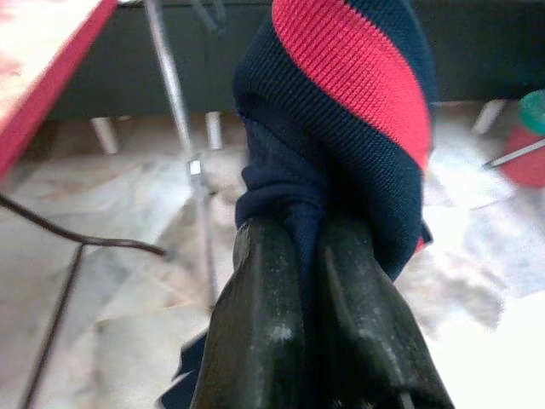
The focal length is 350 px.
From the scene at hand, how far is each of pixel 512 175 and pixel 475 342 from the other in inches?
26.25

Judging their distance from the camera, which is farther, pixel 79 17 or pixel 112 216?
pixel 112 216

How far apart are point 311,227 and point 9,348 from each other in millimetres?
987

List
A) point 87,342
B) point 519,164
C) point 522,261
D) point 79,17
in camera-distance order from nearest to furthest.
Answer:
point 79,17 → point 87,342 → point 522,261 → point 519,164

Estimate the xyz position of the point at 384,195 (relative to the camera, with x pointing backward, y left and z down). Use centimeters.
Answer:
(-8.4, -2.6, -0.2)

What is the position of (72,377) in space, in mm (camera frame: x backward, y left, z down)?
(-746, 445, 377)

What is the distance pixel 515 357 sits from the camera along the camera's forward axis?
0.796 meters

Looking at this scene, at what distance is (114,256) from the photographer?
94.6cm

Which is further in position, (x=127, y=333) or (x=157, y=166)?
(x=157, y=166)

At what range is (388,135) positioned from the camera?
0.078m

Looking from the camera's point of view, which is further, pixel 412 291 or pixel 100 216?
pixel 100 216

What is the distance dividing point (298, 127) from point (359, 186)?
0.066 ft

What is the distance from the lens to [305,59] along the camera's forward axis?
7.2cm

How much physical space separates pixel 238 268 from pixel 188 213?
1028mm

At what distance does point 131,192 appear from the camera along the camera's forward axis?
1.119 m

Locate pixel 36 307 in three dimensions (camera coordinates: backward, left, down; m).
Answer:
(-0.845, 0.595, 0.255)

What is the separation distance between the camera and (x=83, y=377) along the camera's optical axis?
2.451 feet

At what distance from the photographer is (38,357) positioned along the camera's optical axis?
771 mm

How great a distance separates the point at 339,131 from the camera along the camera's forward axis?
0.078 metres

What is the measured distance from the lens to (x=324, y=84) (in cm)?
7.3

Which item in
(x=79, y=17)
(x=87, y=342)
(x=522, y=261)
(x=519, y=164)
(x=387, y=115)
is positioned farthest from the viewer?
(x=519, y=164)

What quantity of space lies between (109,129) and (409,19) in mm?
1287

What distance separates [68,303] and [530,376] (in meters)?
1.100
